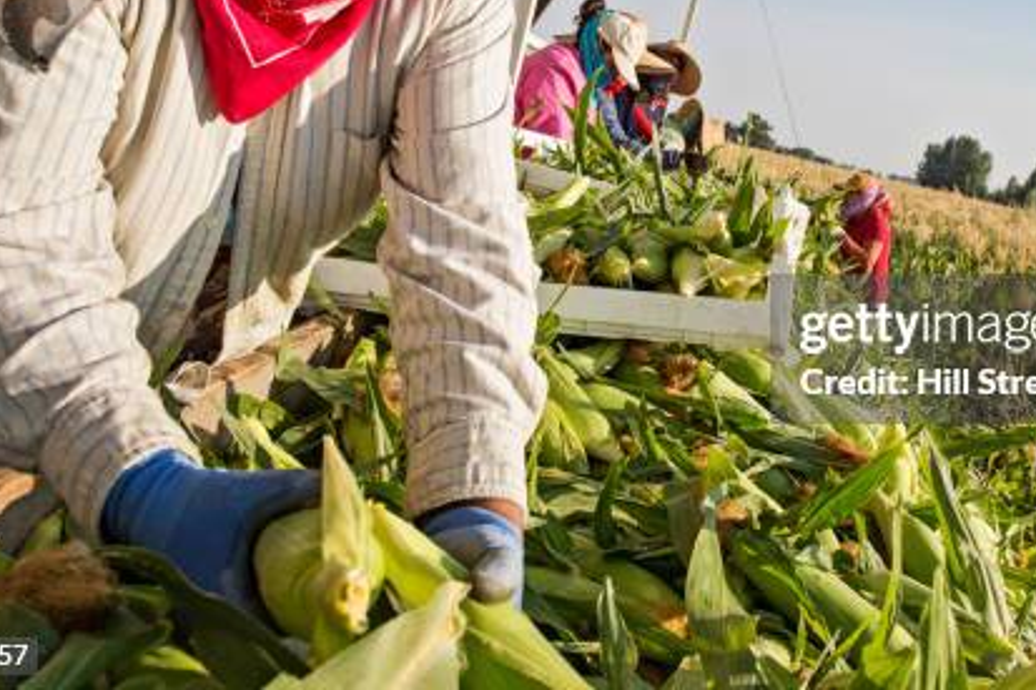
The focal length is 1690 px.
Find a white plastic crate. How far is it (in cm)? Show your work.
Location: (630, 302)
Edges: (319, 287), (791, 302)
Apparent size = √((791 - 319)² + (302 - 287)²) = 472 px
Physical size ≈ 52.5 cm
Depth = focal length × physical size / apparent size = 1690 × 52.5 / 472 = 188.0 cm
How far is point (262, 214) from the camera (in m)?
1.649
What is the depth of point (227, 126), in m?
1.582
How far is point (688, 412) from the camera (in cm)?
174.3
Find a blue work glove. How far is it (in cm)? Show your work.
Location: (204, 518)
Edges: (104, 508), (317, 503)
Apparent size = √((317 - 104)² + (508 - 503)²) = 213 px
Physical size ≈ 14.6 cm
Depth = focal length × physical size / apparent size = 1690 × 14.6 / 213 = 115.8 cm
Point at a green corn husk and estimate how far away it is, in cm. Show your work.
Location: (322, 565)
Edges: (314, 663), (332, 440)
Apparent size = √((332 - 314)² + (663 - 440)²) = 224 px
Physical size ≈ 14.3 cm
Depth = focal length × physical size / apparent size = 1690 × 14.3 / 224 = 107.9 cm
